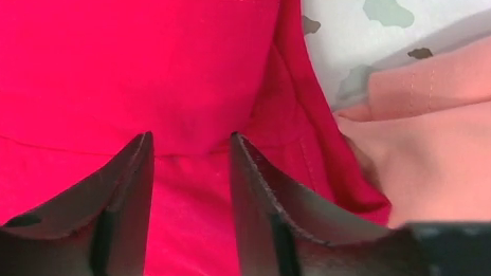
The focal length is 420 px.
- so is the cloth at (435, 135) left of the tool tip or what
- no
